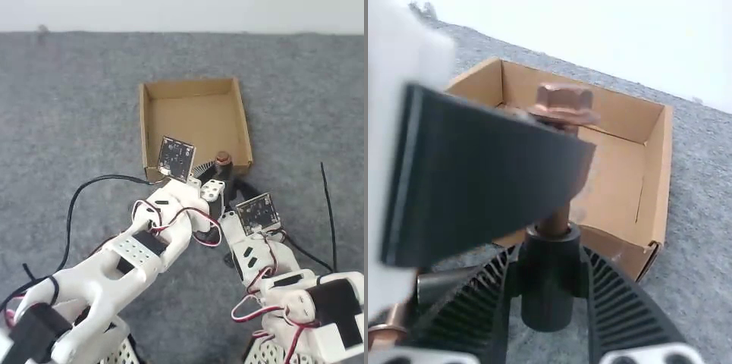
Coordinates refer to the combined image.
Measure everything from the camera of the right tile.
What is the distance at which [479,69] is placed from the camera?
268 mm

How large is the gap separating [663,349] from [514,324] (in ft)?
0.330

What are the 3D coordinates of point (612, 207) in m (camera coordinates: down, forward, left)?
(0.017, 0.226, -0.041)

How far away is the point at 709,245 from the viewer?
0.700ft

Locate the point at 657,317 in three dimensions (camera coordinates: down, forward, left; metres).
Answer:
(0.034, 0.085, -0.027)

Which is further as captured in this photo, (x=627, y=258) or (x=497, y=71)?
(x=497, y=71)

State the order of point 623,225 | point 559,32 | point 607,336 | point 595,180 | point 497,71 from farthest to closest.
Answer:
point 559,32
point 497,71
point 595,180
point 623,225
point 607,336

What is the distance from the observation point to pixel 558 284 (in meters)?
0.113

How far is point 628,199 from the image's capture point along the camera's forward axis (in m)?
0.235

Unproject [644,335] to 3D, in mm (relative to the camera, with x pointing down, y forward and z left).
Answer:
(37, 80, -22)

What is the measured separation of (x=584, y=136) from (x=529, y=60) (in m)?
0.168

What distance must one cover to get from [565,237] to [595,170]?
149mm

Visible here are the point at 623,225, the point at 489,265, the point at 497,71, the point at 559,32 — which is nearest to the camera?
the point at 489,265

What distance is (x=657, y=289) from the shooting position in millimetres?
183

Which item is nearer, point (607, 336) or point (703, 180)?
point (607, 336)

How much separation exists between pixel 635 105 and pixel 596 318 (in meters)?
0.223

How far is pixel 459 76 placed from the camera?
0.253 meters

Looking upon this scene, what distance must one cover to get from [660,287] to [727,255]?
0.057 meters

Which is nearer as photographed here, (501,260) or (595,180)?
(501,260)

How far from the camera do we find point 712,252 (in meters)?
0.209

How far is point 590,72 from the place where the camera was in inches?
16.10

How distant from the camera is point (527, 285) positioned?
11.6 cm

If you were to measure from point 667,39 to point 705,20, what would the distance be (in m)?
0.041
